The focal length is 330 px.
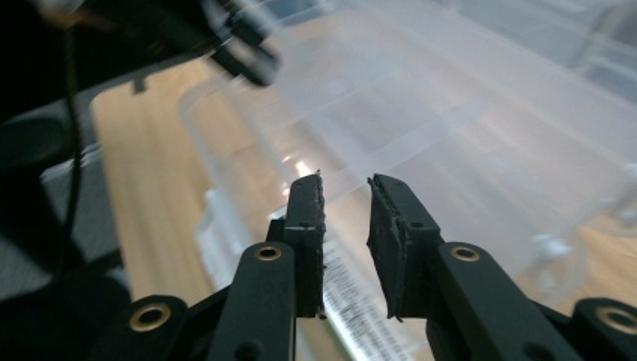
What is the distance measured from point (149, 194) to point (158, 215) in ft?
0.113

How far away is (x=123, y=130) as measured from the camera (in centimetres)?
44.1

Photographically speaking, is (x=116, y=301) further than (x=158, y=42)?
Yes

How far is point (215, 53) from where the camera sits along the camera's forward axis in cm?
19.2

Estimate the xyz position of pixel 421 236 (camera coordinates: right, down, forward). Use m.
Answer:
(0.024, 0.013, 0.075)

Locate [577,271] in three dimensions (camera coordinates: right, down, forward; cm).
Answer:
(23.9, 8.2, 29.6)

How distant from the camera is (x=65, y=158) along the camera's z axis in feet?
1.265

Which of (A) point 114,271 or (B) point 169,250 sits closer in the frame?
(B) point 169,250

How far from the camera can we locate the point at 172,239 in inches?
13.24

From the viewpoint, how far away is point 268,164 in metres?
0.391

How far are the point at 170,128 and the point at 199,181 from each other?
108 millimetres

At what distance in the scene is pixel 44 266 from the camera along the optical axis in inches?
20.26

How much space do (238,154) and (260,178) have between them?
50mm

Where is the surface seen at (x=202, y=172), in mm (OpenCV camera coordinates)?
(-138, -11, 390)

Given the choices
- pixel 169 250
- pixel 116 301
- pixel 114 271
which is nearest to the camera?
pixel 169 250

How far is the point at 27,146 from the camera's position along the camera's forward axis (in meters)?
0.379

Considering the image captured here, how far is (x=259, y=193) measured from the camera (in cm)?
36.7

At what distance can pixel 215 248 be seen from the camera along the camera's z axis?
0.268m

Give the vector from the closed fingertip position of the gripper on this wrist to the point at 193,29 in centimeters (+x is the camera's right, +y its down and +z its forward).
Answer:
(-7.9, -9.4, 6.9)

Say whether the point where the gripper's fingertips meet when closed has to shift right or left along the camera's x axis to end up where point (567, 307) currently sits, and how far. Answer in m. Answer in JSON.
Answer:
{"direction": "right", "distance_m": 0.206}

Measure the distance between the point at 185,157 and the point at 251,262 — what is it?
37.2 cm

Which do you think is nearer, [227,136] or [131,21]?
[131,21]

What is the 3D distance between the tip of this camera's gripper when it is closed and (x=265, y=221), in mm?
243

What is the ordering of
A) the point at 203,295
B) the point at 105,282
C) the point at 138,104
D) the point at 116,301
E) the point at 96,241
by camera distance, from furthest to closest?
the point at 96,241
the point at 138,104
the point at 105,282
the point at 116,301
the point at 203,295

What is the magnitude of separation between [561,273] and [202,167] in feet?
1.277

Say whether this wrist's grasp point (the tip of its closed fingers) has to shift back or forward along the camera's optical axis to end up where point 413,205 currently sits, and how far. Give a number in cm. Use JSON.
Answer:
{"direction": "back", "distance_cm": 2.6}

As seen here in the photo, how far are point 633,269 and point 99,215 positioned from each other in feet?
4.341
